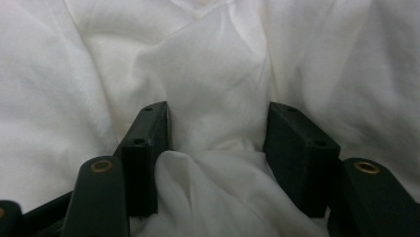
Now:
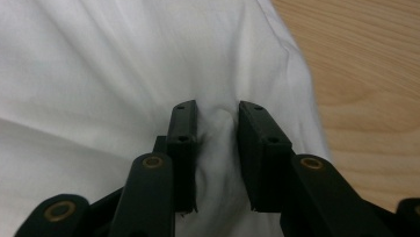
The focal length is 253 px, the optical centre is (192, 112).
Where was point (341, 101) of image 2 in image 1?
out of view
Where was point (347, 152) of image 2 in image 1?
out of view
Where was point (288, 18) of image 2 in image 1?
out of view
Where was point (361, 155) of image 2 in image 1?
out of view
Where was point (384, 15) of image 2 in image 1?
out of view
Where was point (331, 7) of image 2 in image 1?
out of view
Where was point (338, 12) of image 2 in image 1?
out of view
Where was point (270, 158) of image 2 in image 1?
on the gripper
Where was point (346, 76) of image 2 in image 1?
out of view
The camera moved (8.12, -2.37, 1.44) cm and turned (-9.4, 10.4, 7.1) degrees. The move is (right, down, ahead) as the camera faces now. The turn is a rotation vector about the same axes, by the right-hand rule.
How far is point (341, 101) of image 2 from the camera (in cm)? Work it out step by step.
Match in image 1: out of view, so can't triangulate
Depth by eye: about 13.6 cm
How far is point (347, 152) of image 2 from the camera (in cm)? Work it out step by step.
Match in image 1: out of view, so can't triangulate
Depth by eye: about 12.6 cm
